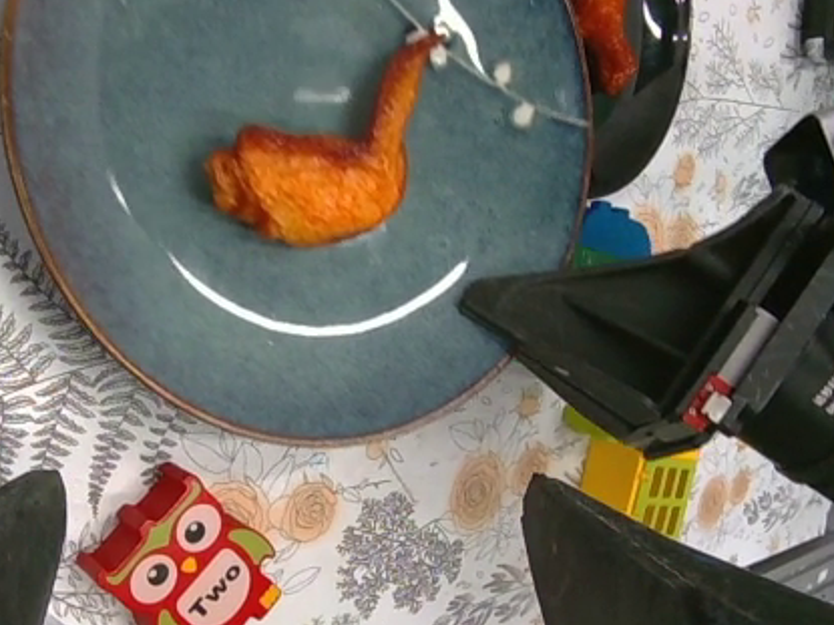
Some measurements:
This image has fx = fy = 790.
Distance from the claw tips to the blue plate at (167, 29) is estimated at 16.5 cm.
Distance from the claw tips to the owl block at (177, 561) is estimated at 13.6 cm.
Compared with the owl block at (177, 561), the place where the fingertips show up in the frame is higher.
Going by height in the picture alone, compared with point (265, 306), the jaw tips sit lower.
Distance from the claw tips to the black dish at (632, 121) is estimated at 32.9 cm.
